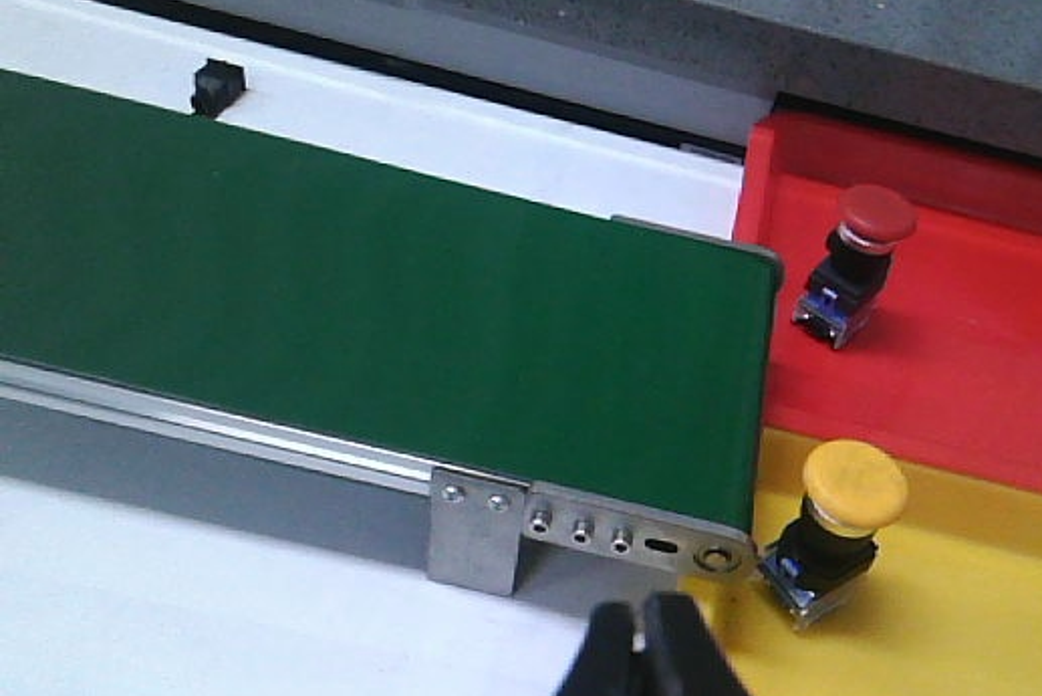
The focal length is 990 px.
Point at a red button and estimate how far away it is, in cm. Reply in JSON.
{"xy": [879, 216], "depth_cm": 45.7}
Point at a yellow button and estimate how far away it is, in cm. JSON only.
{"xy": [857, 489], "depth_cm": 34.7}
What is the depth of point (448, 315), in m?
0.379
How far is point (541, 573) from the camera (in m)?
0.394
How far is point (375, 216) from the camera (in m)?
0.408
